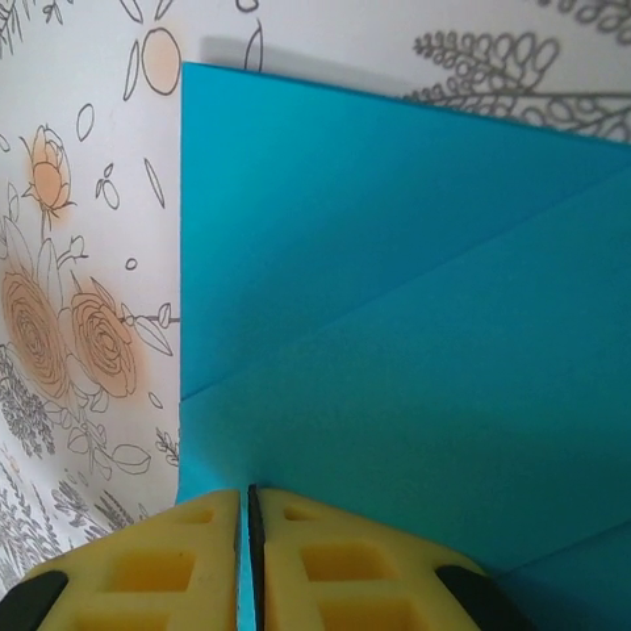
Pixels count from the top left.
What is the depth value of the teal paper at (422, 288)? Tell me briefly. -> About 0.056 m from the camera.
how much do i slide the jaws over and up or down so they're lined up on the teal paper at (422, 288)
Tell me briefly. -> Move 0.018 m to the right and 0.050 m up.
